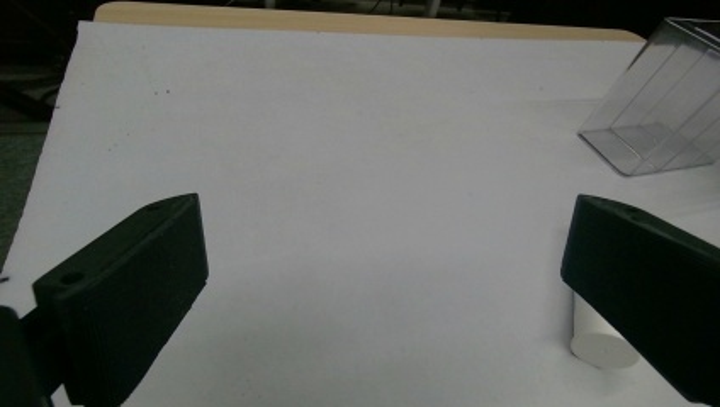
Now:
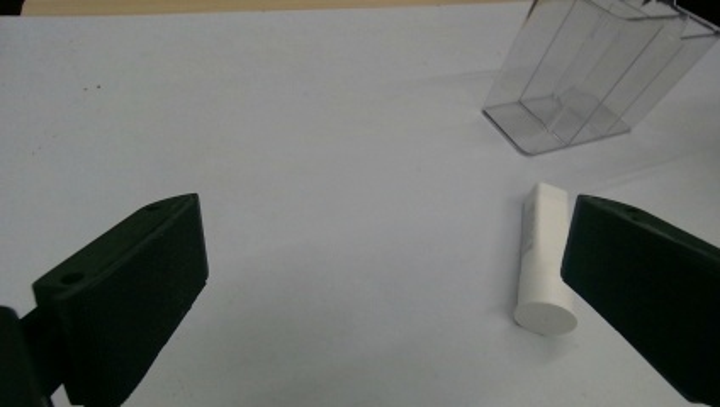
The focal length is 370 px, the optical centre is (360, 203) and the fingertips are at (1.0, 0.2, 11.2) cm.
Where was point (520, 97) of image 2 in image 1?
[611, 125]
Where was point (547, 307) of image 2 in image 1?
[608, 339]
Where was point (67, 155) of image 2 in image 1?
[139, 153]
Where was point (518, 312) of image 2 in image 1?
[576, 342]
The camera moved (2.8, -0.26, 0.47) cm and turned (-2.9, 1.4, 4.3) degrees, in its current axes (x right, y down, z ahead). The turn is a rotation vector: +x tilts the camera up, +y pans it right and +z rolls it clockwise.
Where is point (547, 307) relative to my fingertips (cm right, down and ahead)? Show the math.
Match in image 1: (608, 339)
Lens distortion: small
Without the rotation = (608, 339) rotated by (2.9, -1.4, -4.3) degrees = (600, 298)
Parallax in x = 600 - 547 = 53 px
Pixels from centre = 600 - 360 = 240 px
Depth = (focal length · move right - pixels from centre · move ahead) / parallax = (370 · 2.8 - 240 · 0.47) / 53 = (1036 - 112.8) / 53 = 923.2 / 53 = 17.4 cm
Right of the camera = (x - centre x) · depth / focal length = (547 - 360) · 17.4 / 370 = 8.8 cm
Down from the camera = (y - centre y) · depth / focal length = (307 - 203) · 17.4 / 370 = 4.9 cm
Offset = (right, down, depth) - fingertips = (8.8, 4.9, 17.4) - (1.0, 0.2, 11.2) = (7.8, 4.7, 6.2) cm
Would closing now pinch that exact spot? no
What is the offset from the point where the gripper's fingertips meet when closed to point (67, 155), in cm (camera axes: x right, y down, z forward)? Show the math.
Match in image 1: (139, 153)
Lens distortion: small
Without the rotation = (139, 153) rotated by (2.9, -1.4, -4.3) degrees = (121, 150)
Parallax in x = 121 - 67 = 54 px
Pixels from centre = 121 - 360 = -239 px
Depth = (focal length · move right - pixels from centre · move ahead) / parallax = (370 · 2.8 - (-239) · 0.47) / 54 = (1036 - (-112.33)) / 54 = 1148.33 / 54 = 21.3 cm
Right of the camera ≈ -17.1 cm
Down from the camera ≈ -2.8 cm
Offset = (right, down, depth) - fingertips = (-17.1, -2.8, 21.3) - (1.0, 0.2, 11.2) = (-18.1, -3.0, 10.1) cm
Would closing now pinch that exact spot? no
